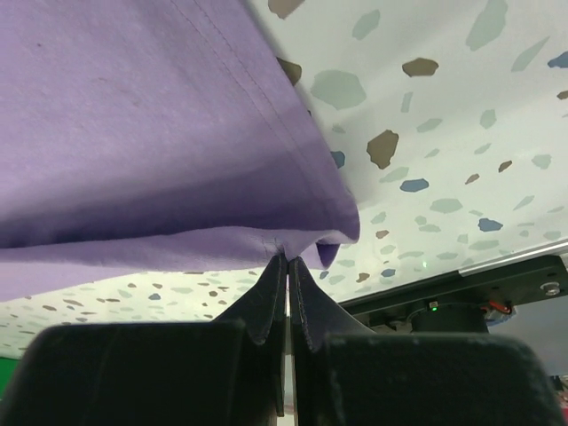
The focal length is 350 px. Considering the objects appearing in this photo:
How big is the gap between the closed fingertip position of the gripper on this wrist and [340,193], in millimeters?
63

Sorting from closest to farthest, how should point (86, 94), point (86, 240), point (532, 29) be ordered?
1. point (532, 29)
2. point (86, 94)
3. point (86, 240)

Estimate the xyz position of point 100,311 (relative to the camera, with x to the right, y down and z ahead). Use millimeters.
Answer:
(-209, 102, 380)

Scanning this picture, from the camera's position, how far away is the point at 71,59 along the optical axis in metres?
0.14

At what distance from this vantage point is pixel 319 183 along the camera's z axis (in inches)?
7.50

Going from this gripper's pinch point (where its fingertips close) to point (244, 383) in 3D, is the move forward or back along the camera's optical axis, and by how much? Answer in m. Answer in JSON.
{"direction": "back", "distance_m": 0.107}

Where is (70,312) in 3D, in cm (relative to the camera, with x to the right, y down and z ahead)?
(-24.8, 10.6, 38.7)

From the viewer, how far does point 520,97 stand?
14.8 centimetres

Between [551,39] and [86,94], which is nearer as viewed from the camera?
[551,39]

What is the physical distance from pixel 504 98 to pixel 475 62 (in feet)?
0.08

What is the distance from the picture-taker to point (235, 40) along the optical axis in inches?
5.07

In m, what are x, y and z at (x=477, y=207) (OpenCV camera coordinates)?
(0.115, -0.007, 0.214)

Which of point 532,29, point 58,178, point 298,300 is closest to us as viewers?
point 298,300

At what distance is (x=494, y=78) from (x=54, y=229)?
0.884ft

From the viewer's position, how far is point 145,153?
178 mm

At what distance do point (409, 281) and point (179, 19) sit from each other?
265 mm

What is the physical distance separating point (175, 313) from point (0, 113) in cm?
27.2

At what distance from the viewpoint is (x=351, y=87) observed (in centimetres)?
14.5

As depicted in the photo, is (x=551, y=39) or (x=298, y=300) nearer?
(x=298, y=300)

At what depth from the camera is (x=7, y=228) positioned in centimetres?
23.7

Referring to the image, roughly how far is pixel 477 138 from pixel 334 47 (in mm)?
86

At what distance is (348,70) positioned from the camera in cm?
13.9

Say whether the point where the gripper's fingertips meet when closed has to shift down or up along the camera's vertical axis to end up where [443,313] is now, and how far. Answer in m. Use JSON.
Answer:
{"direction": "down", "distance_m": 0.063}

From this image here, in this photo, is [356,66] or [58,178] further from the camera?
[58,178]

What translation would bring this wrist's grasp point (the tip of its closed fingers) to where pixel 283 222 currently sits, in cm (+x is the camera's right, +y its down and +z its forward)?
(-0.3, -1.6, 6.7)

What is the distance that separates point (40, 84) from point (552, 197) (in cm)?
27.1

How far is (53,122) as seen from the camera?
16.2 centimetres
